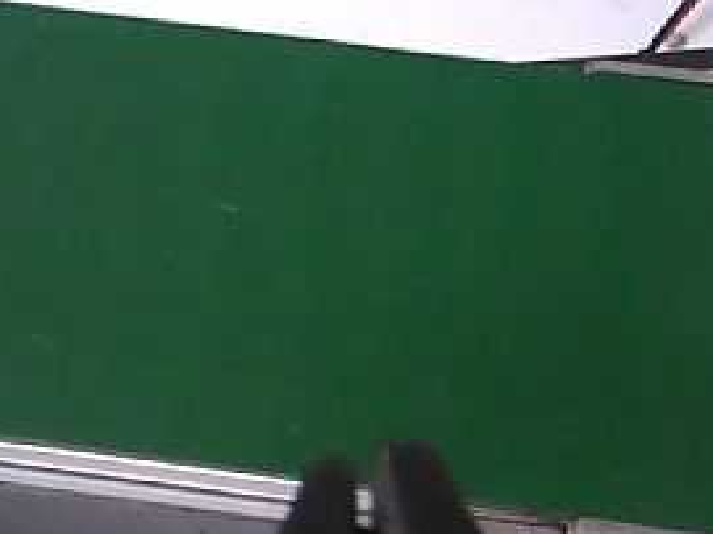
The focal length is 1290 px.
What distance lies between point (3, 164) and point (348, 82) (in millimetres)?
103

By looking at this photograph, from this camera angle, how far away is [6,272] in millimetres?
341

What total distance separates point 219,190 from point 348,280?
1.83 inches

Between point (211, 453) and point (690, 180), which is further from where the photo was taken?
point (690, 180)

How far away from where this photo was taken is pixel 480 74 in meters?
0.391

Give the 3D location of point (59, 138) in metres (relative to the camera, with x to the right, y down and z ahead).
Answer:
(-0.085, -0.037, 0.368)

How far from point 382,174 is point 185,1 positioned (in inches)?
6.81

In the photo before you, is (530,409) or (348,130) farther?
(348,130)

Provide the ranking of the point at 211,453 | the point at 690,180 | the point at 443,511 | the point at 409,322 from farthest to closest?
the point at 690,180, the point at 409,322, the point at 211,453, the point at 443,511

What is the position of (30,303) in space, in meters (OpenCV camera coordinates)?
(-0.084, 0.009, 0.335)

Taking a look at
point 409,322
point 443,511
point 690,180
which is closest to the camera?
point 443,511

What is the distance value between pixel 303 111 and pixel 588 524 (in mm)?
146

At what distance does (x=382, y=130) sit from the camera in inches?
14.80

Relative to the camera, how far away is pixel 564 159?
37.3 centimetres

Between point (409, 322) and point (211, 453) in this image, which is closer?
point (211, 453)

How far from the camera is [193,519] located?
32.1 cm

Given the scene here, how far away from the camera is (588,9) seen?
1.666 feet

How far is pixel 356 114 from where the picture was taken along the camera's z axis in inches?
14.92

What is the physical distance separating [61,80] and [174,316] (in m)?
0.092

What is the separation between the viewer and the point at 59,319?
1.091 ft

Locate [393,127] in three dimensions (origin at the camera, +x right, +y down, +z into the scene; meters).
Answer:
(0.011, -0.041, 0.377)

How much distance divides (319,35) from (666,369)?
0.220 metres

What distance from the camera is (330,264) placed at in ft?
1.138
